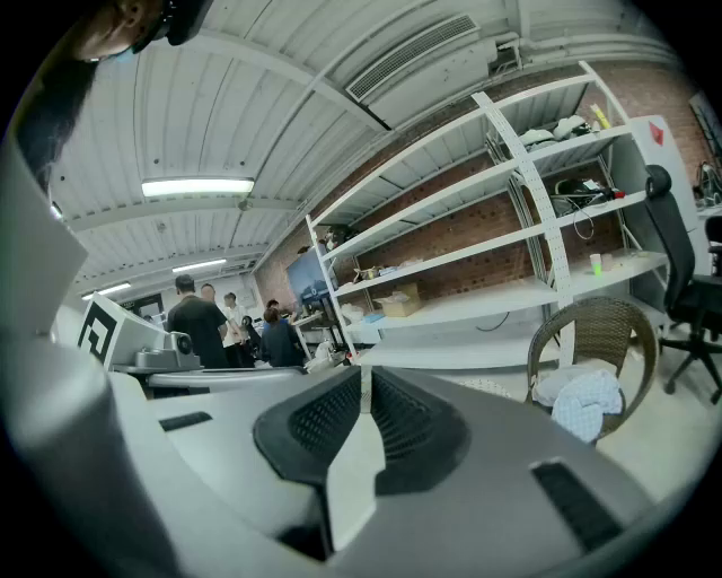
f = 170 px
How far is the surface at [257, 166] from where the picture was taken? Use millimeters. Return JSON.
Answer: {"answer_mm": 1731}
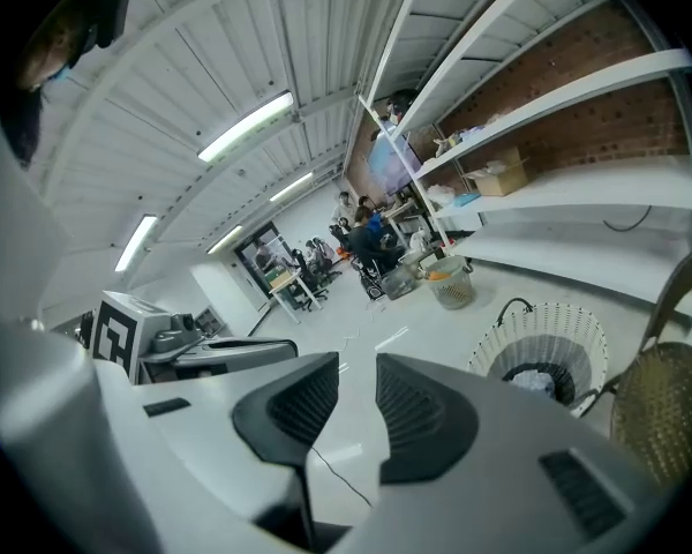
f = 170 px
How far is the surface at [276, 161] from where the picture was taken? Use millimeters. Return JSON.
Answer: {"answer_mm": 3076}
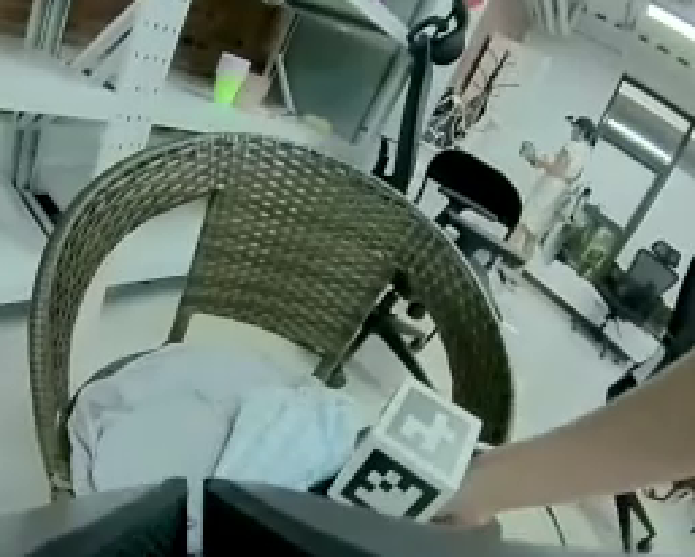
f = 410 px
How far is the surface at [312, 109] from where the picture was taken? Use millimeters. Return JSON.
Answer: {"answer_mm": 1678}
